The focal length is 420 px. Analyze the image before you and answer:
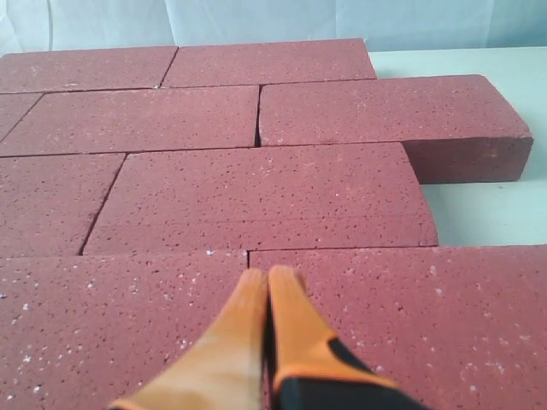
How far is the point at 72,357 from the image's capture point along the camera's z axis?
0.23 metres

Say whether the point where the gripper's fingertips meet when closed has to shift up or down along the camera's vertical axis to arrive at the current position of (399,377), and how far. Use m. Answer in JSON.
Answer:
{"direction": "down", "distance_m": 0.063}

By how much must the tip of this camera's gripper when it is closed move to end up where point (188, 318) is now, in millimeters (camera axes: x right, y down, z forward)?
(-47, 43, 120)

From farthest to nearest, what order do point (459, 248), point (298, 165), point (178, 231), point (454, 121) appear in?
point (454, 121) → point (298, 165) → point (178, 231) → point (459, 248)

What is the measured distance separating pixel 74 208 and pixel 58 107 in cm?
17.8

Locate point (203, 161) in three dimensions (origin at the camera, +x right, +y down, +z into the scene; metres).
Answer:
(-0.058, -0.022, 0.356)

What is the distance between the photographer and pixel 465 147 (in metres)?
0.36

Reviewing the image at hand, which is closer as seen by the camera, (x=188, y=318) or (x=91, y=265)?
(x=188, y=318)

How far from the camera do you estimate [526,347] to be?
21.8cm

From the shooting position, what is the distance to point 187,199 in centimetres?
32.0

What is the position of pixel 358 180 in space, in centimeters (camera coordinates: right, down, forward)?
(6.7, -0.5, 32.6)

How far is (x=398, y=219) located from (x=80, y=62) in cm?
44.3

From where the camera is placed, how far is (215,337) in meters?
0.08

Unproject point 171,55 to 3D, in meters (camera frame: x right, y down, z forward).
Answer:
(-0.127, -0.165, 0.533)

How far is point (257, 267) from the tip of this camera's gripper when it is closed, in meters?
0.15

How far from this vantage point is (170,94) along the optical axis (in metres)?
0.46

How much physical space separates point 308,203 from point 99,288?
0.490 ft

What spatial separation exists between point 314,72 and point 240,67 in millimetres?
88

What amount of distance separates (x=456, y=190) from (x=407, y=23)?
34.3 centimetres

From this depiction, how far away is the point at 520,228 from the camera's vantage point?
345 millimetres

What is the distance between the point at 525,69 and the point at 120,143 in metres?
0.51

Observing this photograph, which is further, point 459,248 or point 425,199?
point 425,199

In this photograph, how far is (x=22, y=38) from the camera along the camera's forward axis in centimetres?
67.9

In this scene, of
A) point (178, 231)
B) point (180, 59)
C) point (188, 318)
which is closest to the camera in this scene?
point (188, 318)

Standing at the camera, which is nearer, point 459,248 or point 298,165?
point 459,248

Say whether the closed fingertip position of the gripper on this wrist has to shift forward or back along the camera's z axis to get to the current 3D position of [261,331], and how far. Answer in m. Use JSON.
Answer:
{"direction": "back", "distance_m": 0.035}

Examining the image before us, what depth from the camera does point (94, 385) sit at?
0.21m
